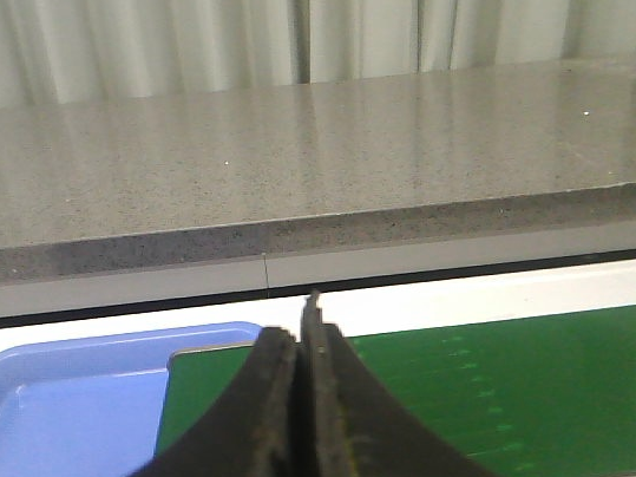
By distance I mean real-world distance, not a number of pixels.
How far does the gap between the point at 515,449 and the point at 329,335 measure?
0.285 meters

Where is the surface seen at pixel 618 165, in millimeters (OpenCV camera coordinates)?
(333, -81, 657)

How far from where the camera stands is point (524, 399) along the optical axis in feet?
1.263

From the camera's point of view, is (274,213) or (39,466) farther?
(274,213)

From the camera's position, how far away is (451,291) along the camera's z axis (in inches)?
24.87

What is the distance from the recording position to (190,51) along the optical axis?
1141mm

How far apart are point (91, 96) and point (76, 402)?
2.708 ft

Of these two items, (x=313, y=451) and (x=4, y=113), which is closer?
(x=313, y=451)

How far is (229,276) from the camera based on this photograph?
0.624 meters

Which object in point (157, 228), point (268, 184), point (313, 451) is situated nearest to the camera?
point (313, 451)

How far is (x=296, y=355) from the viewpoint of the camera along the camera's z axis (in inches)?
4.39

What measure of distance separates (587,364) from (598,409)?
0.043m

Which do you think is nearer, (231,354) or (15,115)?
(231,354)

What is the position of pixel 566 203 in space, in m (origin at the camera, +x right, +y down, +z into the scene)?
(0.260, -0.037, 0.618)

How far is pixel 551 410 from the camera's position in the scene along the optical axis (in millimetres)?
375

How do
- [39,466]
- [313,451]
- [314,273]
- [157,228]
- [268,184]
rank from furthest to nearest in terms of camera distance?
[268,184] → [314,273] → [157,228] → [39,466] → [313,451]

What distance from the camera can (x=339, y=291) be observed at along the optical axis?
2.121 feet

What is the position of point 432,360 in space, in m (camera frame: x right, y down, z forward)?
(0.083, 0.088, 0.424)

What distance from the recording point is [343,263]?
2.075 ft

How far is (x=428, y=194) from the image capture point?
629 millimetres

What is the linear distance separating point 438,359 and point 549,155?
389 mm

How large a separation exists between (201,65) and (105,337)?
0.756m

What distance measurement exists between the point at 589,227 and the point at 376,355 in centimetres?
33.8
